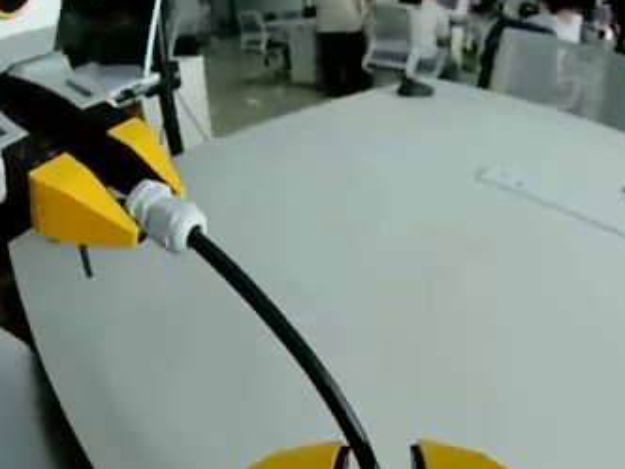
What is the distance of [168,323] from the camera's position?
1.111 ft

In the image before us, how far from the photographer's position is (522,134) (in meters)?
0.73

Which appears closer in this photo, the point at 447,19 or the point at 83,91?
the point at 83,91

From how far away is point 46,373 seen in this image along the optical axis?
289 mm

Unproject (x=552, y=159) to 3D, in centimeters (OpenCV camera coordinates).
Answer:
(42.9, -14.3, 61.8)

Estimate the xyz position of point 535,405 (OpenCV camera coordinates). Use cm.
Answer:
(16.0, 12.5, 23.7)

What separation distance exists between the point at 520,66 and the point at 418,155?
2.171ft

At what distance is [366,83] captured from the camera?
3270 mm

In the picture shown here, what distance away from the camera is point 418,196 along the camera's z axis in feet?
1.66

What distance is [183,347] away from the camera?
0.31 meters

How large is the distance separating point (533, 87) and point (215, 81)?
3.96 m

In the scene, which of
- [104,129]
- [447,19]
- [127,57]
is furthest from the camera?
[447,19]

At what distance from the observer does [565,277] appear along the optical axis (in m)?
0.35

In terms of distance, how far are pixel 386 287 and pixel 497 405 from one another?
15.3cm

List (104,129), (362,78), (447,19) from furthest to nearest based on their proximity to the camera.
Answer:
(362,78), (447,19), (104,129)

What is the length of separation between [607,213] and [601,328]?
0.26m

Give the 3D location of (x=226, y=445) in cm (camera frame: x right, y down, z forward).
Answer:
(-6.1, 14.0, 23.7)

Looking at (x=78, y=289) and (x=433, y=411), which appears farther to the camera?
(x=78, y=289)

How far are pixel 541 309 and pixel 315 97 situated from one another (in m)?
3.64

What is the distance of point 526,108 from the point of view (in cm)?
90.6

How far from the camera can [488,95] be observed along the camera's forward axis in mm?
1006

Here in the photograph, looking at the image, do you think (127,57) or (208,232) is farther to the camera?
(127,57)

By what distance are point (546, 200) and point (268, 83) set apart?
419.1 centimetres
